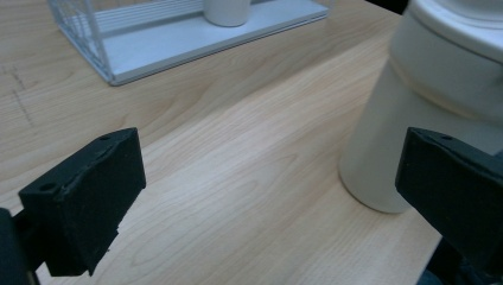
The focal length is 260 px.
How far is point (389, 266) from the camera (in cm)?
17.9
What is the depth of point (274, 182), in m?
0.21
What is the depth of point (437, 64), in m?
0.12
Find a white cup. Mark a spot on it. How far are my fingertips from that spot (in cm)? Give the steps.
Where the fingertips would meet: at (274, 147), depth ~ 11.2 cm
White cup: at (225, 12), depth ~ 34.2 cm
Forward = object depth - fingertip depth = 34.2 - 11.2 = 23.0 cm
Right of the fingertips ~ -4.4 cm
Down from the fingertips ~ -17.6 cm
Straight-line distance = sqrt(forward**2 + right**2 + down**2) = sqrt(23.0**2 + (-4.4)**2 + (-17.6)**2) = 29.3 cm
